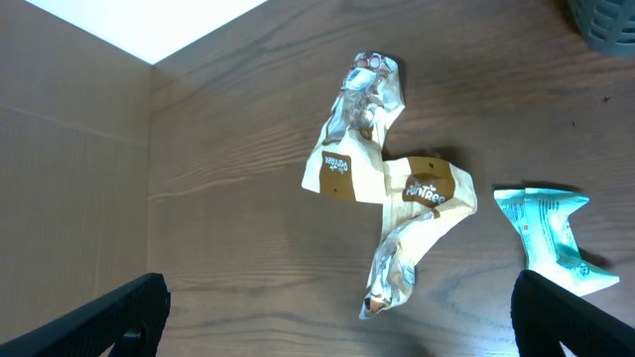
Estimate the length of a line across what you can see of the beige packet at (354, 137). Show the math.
True size: about 22.1 cm
Endpoints: (342, 197), (372, 52)
Size in the image = sqrt((372 - 342)^2 + (197 - 52)^2) = 148 px
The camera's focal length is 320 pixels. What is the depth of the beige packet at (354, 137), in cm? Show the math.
Depth = focal length * true size / size in the image = 320 * 22.1 / 148 = 47.8 cm
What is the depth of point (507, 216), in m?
0.359
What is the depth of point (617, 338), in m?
0.060
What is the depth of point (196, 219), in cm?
63.0
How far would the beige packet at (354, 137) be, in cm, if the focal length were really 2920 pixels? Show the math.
Depth = focal length * true size / size in the image = 2920 * 22.1 / 148 = 436.0 cm
